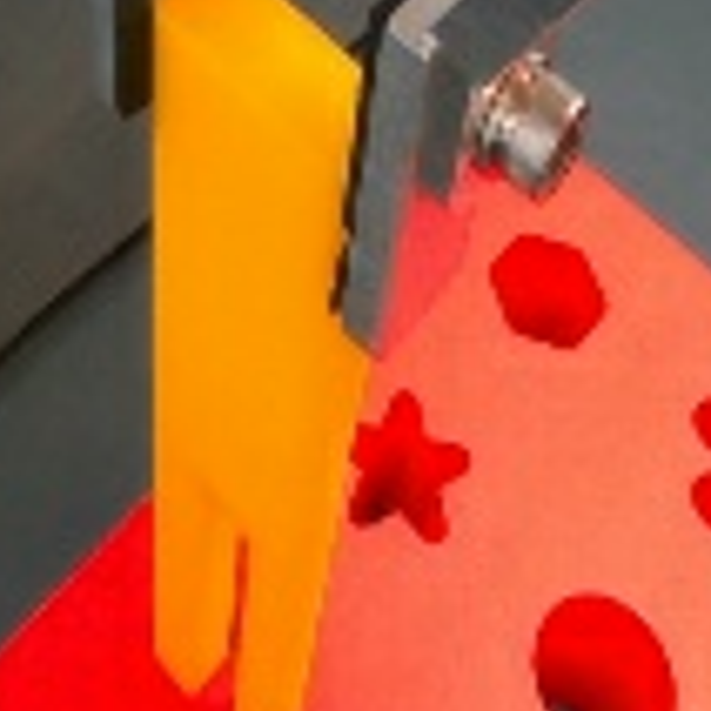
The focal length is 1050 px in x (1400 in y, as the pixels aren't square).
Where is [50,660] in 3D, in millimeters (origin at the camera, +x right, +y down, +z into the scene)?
(-77, 58, 256)

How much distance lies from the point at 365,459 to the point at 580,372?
6.6cm

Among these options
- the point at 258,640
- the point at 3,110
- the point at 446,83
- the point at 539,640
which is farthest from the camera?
the point at 3,110

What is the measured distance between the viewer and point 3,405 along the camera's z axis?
34.6 centimetres

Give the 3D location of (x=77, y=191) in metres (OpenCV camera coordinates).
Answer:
(-0.096, -0.043, 0.355)

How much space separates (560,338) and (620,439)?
0.054 meters

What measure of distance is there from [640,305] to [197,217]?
20.9 cm

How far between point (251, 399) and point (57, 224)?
20.2 centimetres

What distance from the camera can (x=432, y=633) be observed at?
0.903 ft

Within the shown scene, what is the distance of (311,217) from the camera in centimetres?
14.4

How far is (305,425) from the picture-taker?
6.56 inches

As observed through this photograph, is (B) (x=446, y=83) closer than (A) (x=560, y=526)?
Yes

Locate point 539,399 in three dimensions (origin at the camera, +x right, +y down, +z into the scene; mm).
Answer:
(52, 10, 315)

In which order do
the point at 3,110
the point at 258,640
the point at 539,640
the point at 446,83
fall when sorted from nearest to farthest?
1. the point at 446,83
2. the point at 258,640
3. the point at 539,640
4. the point at 3,110

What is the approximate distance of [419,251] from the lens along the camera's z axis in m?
0.126

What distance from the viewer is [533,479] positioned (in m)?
0.302

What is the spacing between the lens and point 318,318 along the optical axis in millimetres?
152

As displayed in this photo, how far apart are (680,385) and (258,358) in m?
0.193

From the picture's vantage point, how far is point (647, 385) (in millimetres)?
322

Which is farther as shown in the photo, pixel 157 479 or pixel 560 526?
pixel 560 526

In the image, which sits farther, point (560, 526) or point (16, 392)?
point (16, 392)

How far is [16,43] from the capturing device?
1.103ft
